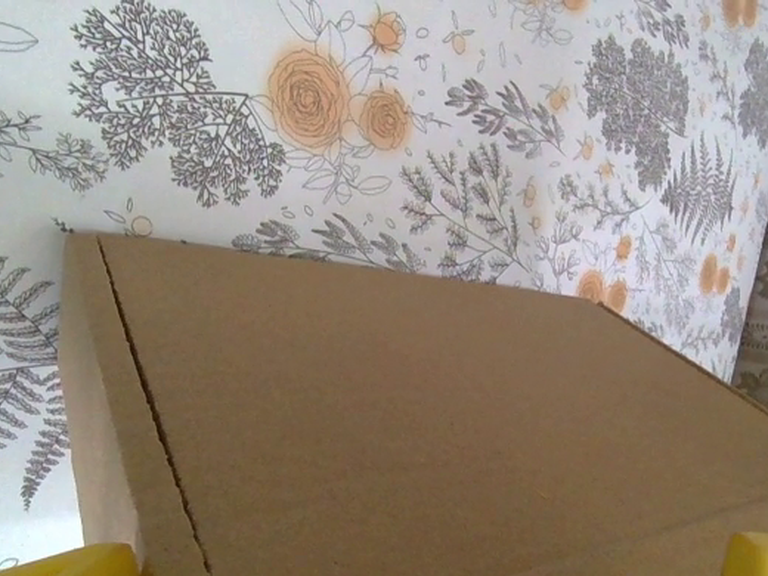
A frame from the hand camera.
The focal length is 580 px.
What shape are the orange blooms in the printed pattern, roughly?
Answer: Roughly round
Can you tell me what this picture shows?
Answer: A brown cardboard box sits in front of a white floral-patterned surface, with bits of yellow at the bottom corners.
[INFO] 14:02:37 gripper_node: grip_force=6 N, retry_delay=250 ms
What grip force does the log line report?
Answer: 6 N
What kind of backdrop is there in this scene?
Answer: The backdrop is a white surface printed with grey plants and orange flowers.
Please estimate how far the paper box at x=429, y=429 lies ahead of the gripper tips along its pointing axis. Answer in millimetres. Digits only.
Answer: 58
